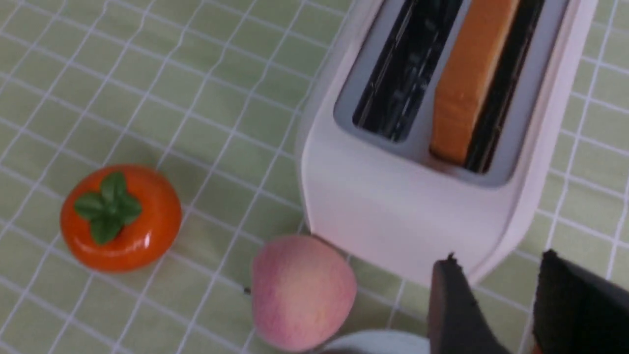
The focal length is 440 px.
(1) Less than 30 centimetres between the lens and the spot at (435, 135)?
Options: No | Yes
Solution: Yes
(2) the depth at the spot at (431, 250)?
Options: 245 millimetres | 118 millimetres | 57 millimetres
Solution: 245 millimetres
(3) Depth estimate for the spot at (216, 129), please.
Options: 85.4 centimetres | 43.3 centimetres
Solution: 43.3 centimetres
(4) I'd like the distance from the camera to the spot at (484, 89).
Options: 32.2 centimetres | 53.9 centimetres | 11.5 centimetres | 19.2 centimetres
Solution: 19.2 centimetres
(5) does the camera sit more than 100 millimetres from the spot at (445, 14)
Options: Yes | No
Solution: Yes
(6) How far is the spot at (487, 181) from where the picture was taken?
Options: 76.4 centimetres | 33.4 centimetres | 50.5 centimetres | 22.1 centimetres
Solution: 22.1 centimetres
